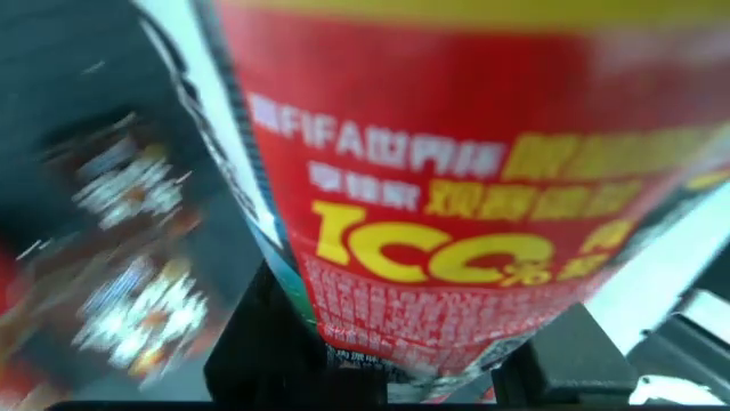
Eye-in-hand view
The z-distance from the camera to the spot at pixel x=64, y=61 is 26.9 cm.
